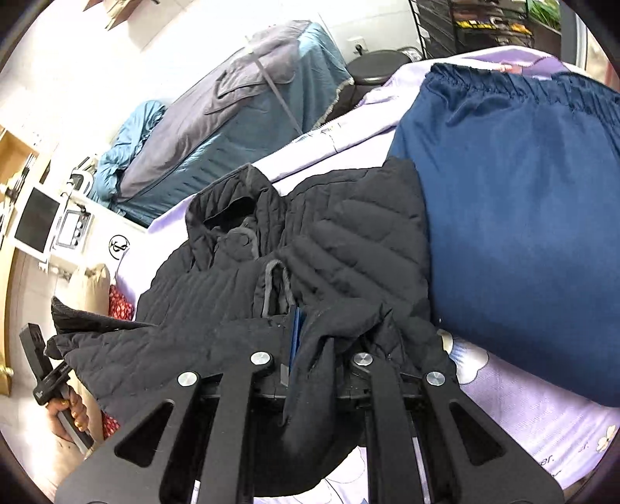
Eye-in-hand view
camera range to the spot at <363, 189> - 16.6 cm
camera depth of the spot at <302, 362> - 7.7 cm
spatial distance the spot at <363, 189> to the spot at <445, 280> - 8.7 cm
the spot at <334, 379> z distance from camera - 7.1 cm
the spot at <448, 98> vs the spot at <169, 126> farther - the spot at <169, 126>
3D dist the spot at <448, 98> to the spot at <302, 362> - 24.6 cm
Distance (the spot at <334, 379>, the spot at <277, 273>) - 14.0 cm
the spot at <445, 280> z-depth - 14.1 cm
